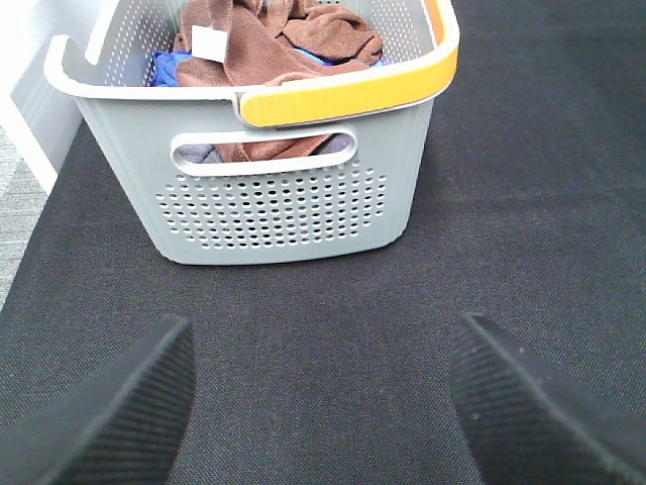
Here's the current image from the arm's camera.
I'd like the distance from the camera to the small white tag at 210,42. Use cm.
roughly 44.8 centimeters
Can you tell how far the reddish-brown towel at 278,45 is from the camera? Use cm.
roughly 50.1 centimeters
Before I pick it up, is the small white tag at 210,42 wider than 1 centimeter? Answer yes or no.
yes
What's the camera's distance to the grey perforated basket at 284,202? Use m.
roughly 0.372 meters
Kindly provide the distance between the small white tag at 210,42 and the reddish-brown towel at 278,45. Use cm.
roughly 7.9 centimeters
